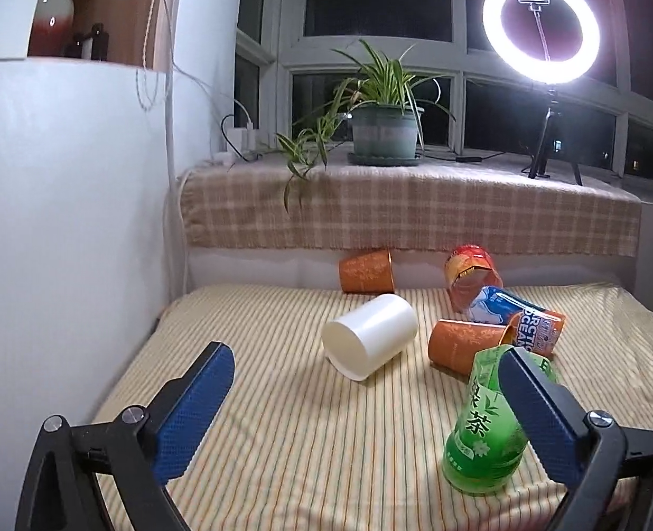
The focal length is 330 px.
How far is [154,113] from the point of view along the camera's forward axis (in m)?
0.44

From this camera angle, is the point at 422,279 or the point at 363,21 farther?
the point at 363,21

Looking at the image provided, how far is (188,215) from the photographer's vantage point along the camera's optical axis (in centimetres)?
54.6

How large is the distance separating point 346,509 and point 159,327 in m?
0.37

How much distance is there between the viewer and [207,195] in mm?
529

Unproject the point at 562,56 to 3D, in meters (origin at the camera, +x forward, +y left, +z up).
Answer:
(0.419, -0.460, 0.422)

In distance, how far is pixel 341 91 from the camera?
1.511ft

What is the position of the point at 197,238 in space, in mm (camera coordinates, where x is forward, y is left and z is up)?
(562, 237, 48)

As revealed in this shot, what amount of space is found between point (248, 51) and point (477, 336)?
0.96 meters

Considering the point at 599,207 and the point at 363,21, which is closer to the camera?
the point at 599,207

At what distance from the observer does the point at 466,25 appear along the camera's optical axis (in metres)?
0.92

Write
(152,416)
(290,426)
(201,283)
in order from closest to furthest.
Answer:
(152,416)
(290,426)
(201,283)

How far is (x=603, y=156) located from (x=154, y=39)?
1.74 metres

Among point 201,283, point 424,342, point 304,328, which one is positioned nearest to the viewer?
point 424,342

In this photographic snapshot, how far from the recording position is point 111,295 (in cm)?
39.2

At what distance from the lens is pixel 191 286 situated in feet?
1.94

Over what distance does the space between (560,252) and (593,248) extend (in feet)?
0.28

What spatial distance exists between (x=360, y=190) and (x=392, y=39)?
0.89 meters

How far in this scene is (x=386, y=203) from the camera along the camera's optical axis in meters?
0.51

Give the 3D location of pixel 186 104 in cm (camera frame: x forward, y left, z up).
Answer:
(52.8, 27.6, 30.1)

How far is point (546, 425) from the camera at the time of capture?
64 millimetres

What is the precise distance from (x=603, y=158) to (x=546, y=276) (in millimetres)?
1160

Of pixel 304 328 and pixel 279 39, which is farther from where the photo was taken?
pixel 279 39
